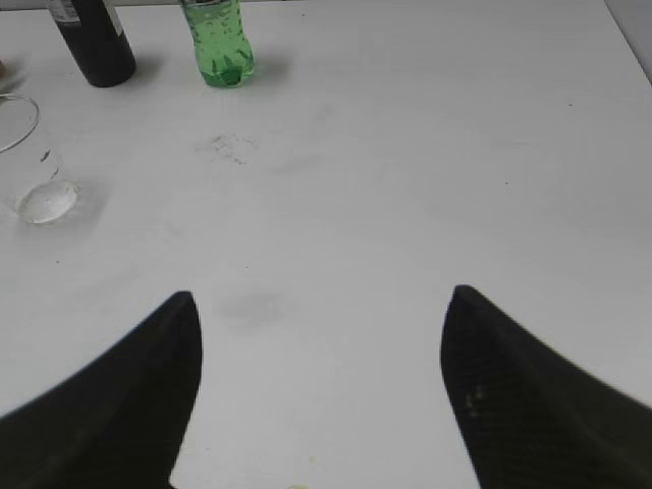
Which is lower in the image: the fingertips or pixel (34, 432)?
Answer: Pixel (34, 432)
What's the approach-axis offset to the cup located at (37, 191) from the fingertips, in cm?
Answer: Approximately 30.1 cm
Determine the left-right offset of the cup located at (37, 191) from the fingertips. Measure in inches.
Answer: 9.2 in left
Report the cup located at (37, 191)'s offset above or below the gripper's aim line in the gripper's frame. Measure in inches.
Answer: 2.9 in down
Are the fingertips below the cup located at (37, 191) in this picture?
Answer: Yes
